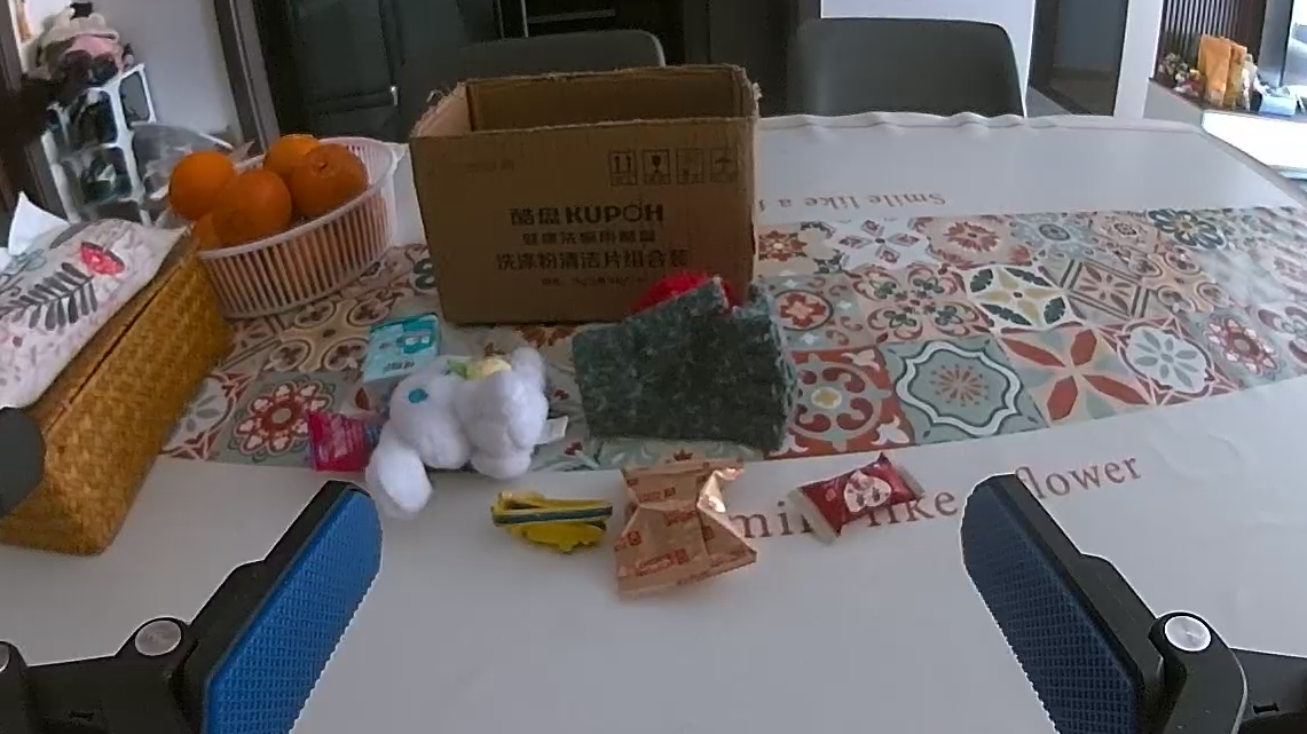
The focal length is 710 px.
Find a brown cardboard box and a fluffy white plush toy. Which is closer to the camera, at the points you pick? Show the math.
Brown cardboard box: pixel (559, 191), depth ≈ 45.8 cm
Fluffy white plush toy: pixel (458, 413), depth ≈ 36.2 cm
Compare the depths: 36.2 < 45.8
Closer to the camera: fluffy white plush toy
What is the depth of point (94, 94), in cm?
138.2
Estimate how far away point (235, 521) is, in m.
0.354
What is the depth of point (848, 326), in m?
0.496
